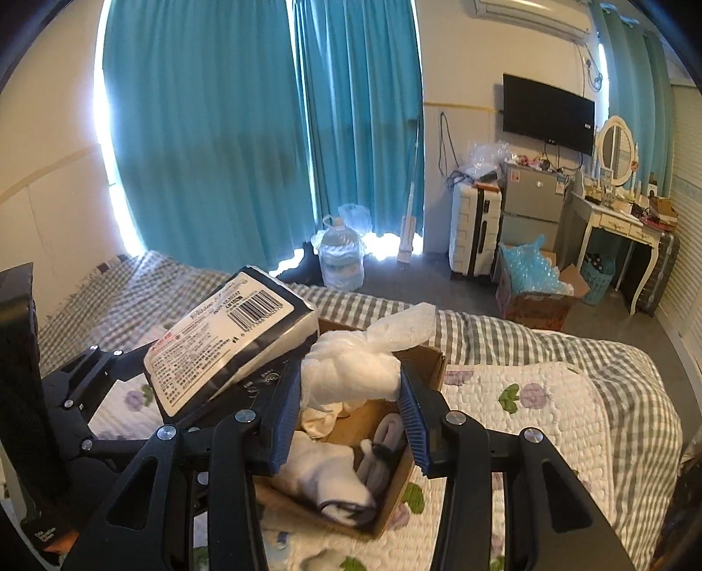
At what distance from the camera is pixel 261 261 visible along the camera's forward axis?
1.657m

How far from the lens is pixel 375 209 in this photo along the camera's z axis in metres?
2.020

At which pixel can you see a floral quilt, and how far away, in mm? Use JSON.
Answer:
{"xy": [527, 422], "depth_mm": 247}

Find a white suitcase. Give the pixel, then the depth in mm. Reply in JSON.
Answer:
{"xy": [474, 229], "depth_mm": 1437}

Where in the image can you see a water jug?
(342, 255)

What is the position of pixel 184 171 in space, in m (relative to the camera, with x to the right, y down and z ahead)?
(-0.763, -0.569, 0.976)

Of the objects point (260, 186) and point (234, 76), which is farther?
point (260, 186)

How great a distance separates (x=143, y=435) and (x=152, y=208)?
983 millimetres

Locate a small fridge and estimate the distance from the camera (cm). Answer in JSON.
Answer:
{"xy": [531, 207], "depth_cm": 124.7}

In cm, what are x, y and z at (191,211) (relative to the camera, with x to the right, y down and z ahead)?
(-75.3, -39.6, 108.1)

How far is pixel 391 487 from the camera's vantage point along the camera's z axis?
0.662 ft

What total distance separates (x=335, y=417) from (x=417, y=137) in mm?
1938

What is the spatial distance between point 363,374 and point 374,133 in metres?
1.999

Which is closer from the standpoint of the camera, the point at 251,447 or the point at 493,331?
the point at 251,447

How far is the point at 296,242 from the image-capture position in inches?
78.45

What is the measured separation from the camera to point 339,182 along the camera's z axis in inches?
79.02

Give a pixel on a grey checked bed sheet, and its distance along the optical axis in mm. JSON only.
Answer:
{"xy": [505, 334], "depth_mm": 378}

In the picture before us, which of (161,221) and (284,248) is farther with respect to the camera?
(284,248)

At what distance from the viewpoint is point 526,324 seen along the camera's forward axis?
121.8 cm

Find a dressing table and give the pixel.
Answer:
[623,220]

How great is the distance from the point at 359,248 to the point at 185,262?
0.983 m

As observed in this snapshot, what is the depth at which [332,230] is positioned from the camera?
1.522m

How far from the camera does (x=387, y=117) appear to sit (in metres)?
1.631
